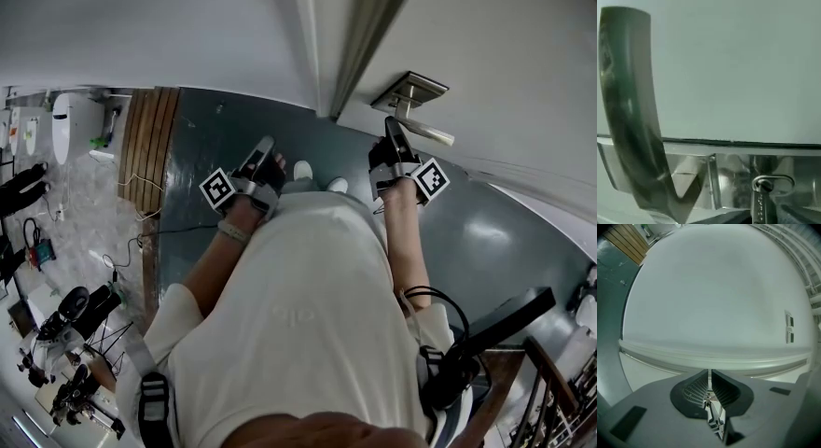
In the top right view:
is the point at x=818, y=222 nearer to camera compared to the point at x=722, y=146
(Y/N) Y.
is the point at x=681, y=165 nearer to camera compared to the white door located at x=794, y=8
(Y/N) N.
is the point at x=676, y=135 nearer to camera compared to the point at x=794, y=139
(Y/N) N.
